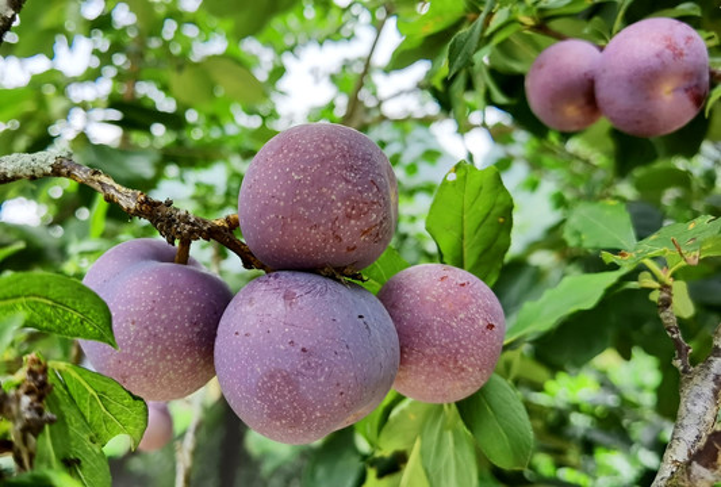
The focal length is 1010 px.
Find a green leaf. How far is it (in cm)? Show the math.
Position in the image: (472, 221)
Edges: (466, 163), (486, 283)
Apparent size = √((486 − 466)² + (283 − 163)²) = 122 px
Real size ≈ 4.1 cm
Depth = focal length × real size ÷ apparent size = 1010 × 4.1 ÷ 122 = 33.9 cm
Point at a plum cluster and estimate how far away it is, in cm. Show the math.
Position in the image: (296, 310)
Edges: (81, 342), (491, 294)
Apparent size = √((491 − 81)² + (342 − 294)²) = 413 px
Real size ≈ 11.4 cm
Depth = focal length × real size ÷ apparent size = 1010 × 11.4 ÷ 413 = 27.9 cm
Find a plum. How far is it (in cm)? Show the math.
Position in the image: (305, 355)
Edges: (215, 363), (397, 346)
Apparent size = √((397 − 215)² + (363 − 346)²) = 183 px
Real size ≈ 4.8 cm
Depth = focal length × real size ÷ apparent size = 1010 × 4.8 ÷ 183 = 26.5 cm
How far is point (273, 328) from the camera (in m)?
0.265
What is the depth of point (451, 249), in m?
0.343
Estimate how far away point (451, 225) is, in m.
0.339
